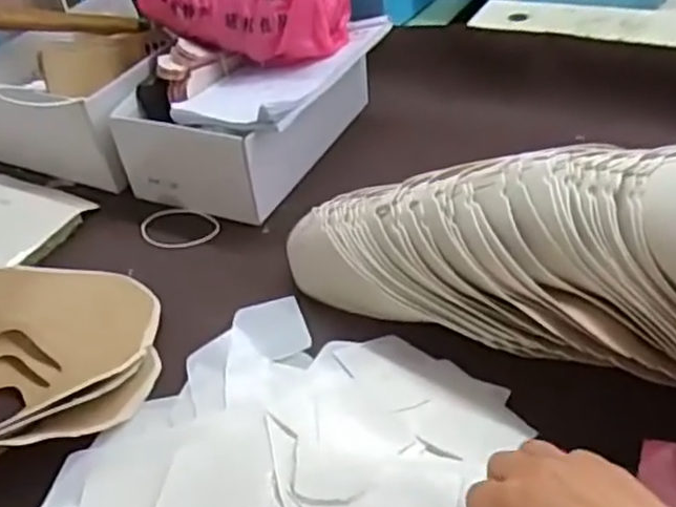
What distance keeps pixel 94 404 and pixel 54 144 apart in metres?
0.357

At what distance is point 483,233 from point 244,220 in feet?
0.851

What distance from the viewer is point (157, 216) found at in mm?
687

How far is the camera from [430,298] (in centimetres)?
49.3

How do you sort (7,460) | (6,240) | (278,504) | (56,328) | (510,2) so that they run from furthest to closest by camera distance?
(510,2)
(6,240)
(56,328)
(7,460)
(278,504)

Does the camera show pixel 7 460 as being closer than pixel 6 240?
Yes

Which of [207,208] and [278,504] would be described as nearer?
[278,504]

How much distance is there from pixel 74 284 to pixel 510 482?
36.7cm

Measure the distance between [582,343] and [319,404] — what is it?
0.564ft

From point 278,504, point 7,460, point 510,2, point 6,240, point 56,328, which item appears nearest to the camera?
point 278,504

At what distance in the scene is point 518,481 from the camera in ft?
1.140

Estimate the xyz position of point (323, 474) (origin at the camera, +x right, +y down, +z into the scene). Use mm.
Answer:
(-9, 137, 442)

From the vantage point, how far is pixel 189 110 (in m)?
0.666

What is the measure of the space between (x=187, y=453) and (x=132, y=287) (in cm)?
17.1

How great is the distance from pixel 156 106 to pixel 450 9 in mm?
434

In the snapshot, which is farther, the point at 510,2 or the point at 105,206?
the point at 510,2

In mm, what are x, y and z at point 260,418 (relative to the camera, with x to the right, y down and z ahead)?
(-52, 110, 476)

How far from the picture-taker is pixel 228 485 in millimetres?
439

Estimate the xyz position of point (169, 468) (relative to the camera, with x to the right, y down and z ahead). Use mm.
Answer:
(-107, 137, 450)

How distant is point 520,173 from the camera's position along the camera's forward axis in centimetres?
48.4

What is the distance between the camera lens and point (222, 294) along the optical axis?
605 mm

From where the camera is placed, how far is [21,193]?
716 millimetres

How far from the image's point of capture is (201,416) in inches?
18.99
